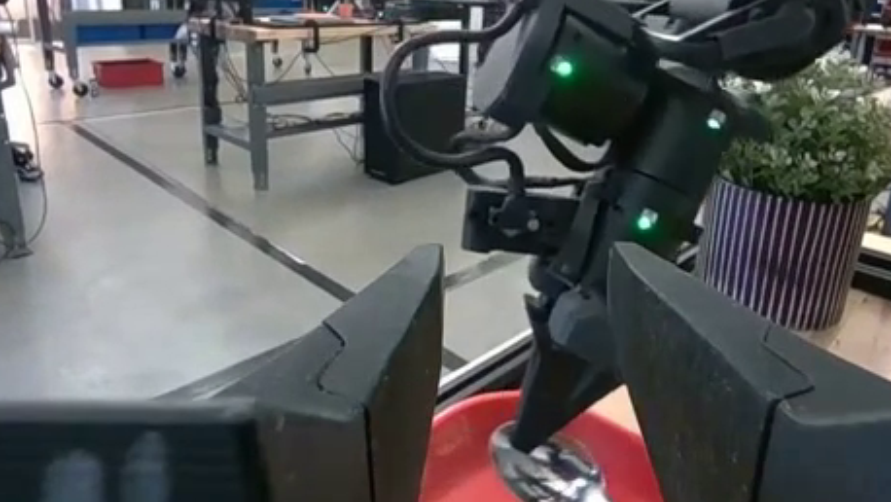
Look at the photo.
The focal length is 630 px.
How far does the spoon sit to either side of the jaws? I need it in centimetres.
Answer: Right 2.9 cm
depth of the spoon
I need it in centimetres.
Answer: ~32.5 cm
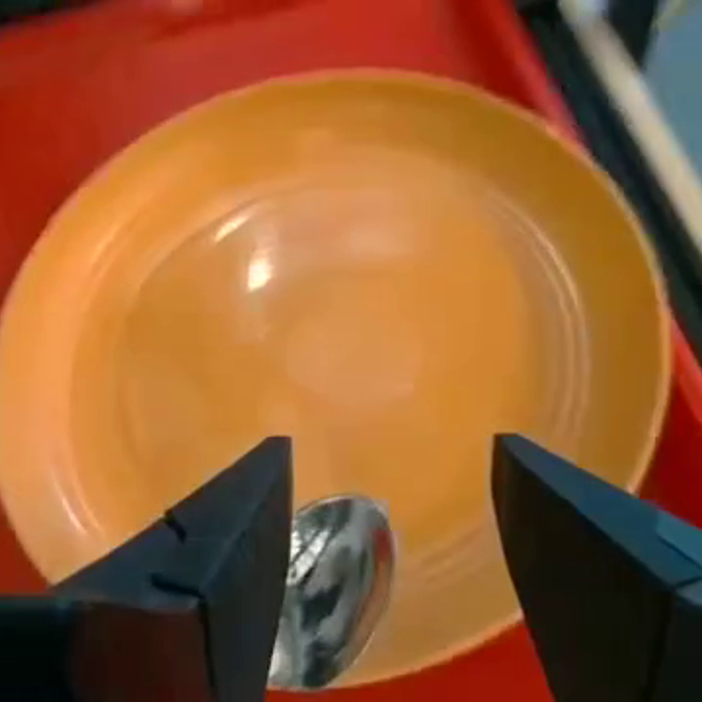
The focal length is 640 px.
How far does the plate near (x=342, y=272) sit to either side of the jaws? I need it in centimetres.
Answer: Left 0.8 cm
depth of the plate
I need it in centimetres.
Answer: ~27.5 cm
